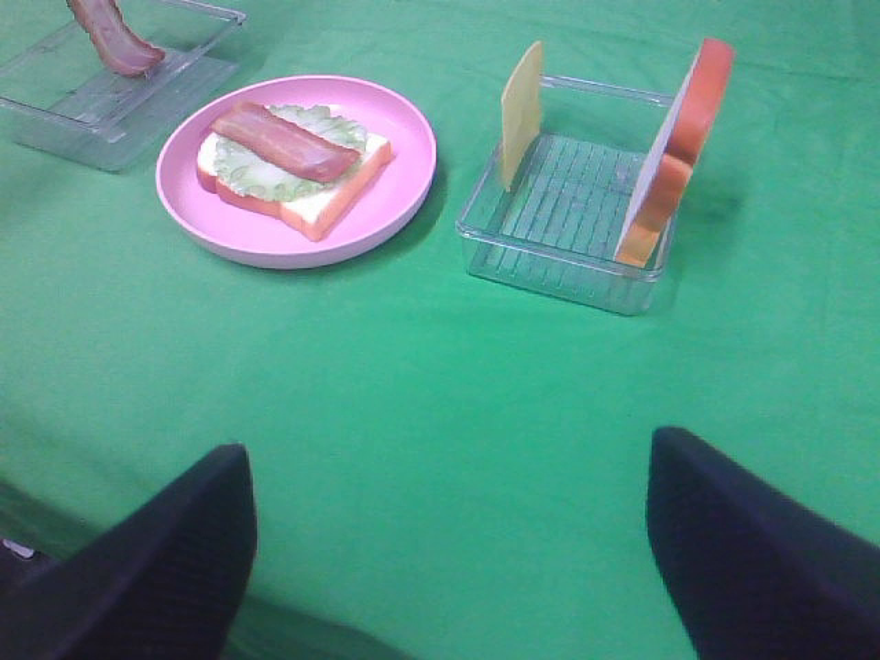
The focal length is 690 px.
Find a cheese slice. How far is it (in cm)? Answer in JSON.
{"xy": [520, 96], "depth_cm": 50.8}
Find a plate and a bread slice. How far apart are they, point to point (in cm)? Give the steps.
Plate: at (245, 237), depth ≈ 49.9 cm
Bread slice: at (312, 213), depth ≈ 48.6 cm
Gap across the image ≈ 5.3 cm
Depth gap = 49.9 − 48.6 = 1.3 cm
Straight-line distance = √(gap across the image² + depth gap²) = √(5.3² + 1.3²) = 5.5 cm
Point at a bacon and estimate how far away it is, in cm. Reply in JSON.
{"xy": [282, 143], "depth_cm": 51.4}
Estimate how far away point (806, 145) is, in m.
0.569
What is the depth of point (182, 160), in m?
0.532
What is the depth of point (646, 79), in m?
0.637
